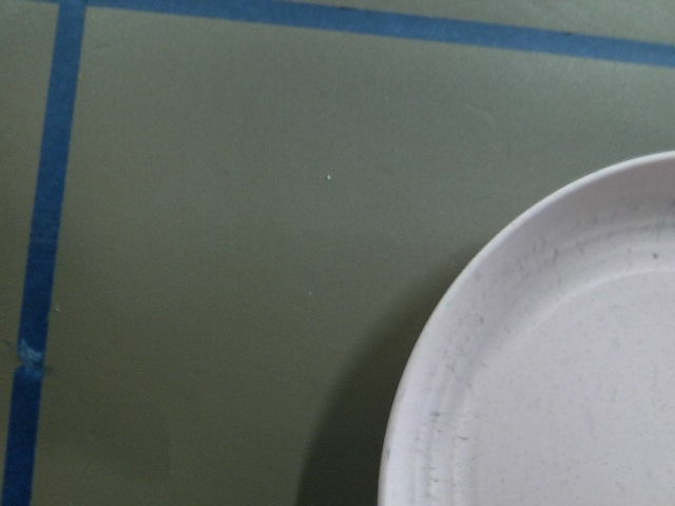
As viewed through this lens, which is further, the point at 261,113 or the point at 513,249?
the point at 261,113

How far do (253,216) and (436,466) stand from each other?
0.107 meters

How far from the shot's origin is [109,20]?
0.181 m

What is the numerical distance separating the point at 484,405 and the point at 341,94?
12.4 cm

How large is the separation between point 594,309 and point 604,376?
0.95 inches

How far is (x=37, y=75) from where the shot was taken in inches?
6.98

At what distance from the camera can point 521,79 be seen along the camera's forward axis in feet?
0.624

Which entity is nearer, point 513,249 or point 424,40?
point 513,249

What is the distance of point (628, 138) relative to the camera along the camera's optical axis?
7.55 inches

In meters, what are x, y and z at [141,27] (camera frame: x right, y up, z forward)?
(-0.073, 0.084, 0.181)

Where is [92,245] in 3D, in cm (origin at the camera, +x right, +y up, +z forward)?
(-8.7, 0.4, 17.5)

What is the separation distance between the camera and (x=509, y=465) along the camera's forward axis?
16.9cm

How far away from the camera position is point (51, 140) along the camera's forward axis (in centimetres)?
17.6

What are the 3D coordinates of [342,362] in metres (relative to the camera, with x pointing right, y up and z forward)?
(0.002, -0.039, 0.178)

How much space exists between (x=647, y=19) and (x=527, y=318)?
0.133 meters

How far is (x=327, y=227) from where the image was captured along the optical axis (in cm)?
18.1

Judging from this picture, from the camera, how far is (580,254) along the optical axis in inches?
6.72

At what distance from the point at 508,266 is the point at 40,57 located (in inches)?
7.16

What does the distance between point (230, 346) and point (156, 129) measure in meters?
0.083

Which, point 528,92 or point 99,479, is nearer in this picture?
point 99,479

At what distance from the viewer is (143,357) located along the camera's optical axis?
6.82 inches
